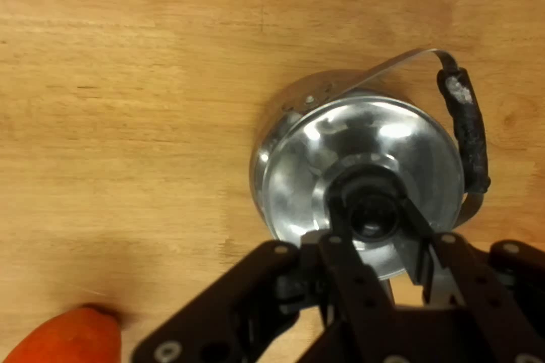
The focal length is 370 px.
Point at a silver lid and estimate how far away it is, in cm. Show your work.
Pixel: (368, 129)
Endpoints: (252, 176), (459, 156)
Apparent span = sqrt((459 - 252)**2 + (176 - 156)**2) = 208 px
True span ~ 9.9 cm
Distance = focal length * true span / apparent span = 370 * 9.9 / 208 = 17.6 cm
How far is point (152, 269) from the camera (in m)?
0.307
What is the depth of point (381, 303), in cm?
8.8
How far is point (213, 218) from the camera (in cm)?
29.0
